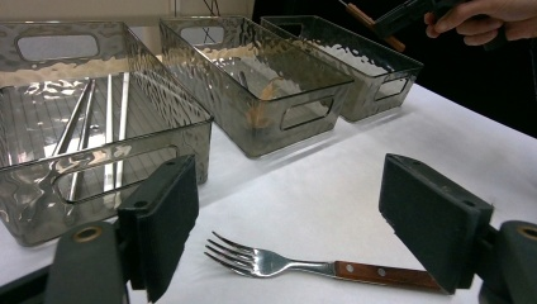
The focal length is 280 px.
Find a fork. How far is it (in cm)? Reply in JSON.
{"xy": [253, 262], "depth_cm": 21.6}
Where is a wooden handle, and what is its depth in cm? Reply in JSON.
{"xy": [362, 272], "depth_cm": 21.7}
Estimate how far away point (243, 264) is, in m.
0.213
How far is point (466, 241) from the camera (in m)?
0.067
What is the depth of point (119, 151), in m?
0.190
